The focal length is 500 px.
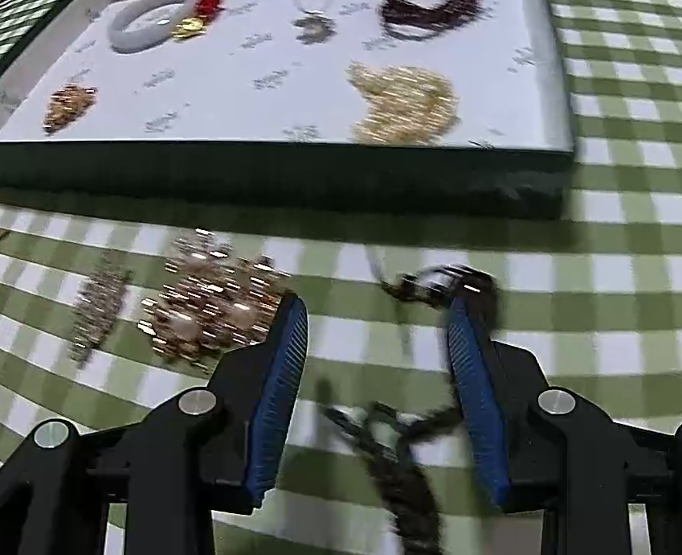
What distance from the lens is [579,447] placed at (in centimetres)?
6.8

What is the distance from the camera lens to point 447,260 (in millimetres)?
164

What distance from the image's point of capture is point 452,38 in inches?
8.88

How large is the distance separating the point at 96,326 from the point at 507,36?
0.762 ft

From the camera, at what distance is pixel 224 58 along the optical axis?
251mm

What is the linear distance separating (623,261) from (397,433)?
0.095 metres

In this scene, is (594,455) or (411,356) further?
(411,356)

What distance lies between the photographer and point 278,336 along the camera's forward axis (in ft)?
0.342

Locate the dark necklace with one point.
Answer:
[402, 471]

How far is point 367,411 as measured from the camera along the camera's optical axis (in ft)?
0.468

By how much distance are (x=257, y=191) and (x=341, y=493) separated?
11.0 cm

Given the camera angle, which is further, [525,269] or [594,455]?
[525,269]

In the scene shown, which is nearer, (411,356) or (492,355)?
(492,355)

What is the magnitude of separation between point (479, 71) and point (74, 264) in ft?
0.668

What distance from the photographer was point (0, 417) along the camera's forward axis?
0.520 feet

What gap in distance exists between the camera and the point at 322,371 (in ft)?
0.500

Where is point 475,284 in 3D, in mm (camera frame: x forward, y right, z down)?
(143, 39, 3)

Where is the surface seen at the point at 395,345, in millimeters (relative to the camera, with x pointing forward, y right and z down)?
(152, 17, 21)
